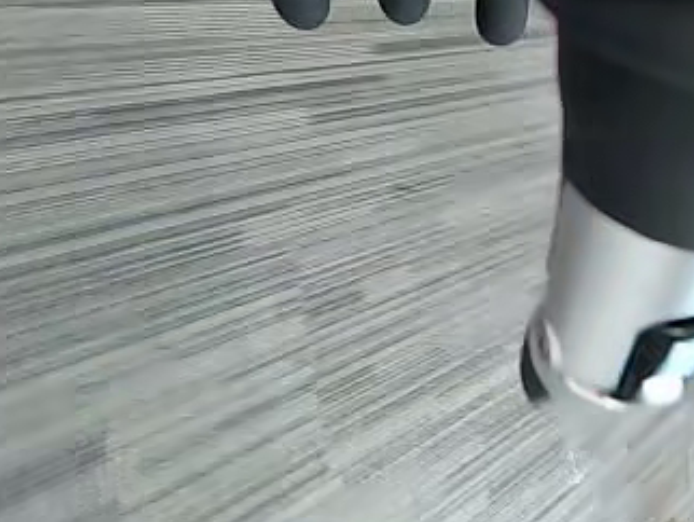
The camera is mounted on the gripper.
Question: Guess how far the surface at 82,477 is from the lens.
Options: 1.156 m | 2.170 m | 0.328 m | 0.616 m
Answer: 0.616 m

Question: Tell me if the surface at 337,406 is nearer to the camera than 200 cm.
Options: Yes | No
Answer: Yes

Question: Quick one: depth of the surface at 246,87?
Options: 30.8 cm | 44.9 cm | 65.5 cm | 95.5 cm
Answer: 65.5 cm

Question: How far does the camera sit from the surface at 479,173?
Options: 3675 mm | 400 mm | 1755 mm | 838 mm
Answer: 838 mm

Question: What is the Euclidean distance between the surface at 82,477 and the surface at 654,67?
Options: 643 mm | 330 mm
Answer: 643 mm

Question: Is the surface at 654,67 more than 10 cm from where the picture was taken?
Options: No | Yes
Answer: No

